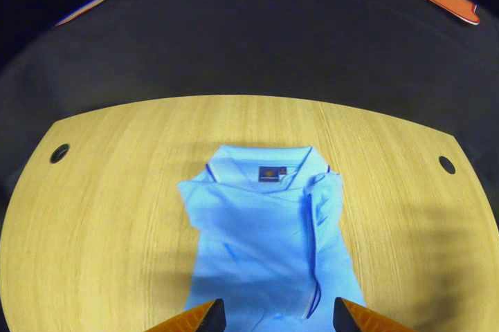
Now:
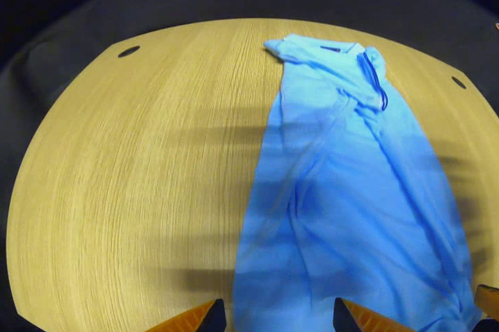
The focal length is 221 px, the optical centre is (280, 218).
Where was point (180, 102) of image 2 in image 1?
[98, 286]
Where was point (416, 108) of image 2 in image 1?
[373, 268]
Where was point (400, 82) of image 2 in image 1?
[360, 219]
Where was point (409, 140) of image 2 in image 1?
hidden
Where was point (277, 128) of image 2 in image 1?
out of view
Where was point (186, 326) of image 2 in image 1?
on the gripper
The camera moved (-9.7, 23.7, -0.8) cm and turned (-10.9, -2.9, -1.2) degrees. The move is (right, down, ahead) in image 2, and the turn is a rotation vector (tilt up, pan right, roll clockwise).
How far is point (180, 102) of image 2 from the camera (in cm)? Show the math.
In image 1: (98, 286)
Lens distortion: too large to triangulate
Depth by eye ≈ 24.2 cm
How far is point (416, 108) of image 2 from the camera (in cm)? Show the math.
In image 1: (373, 268)
Lens distortion: too large to triangulate
Depth by eye ≈ 28.0 cm
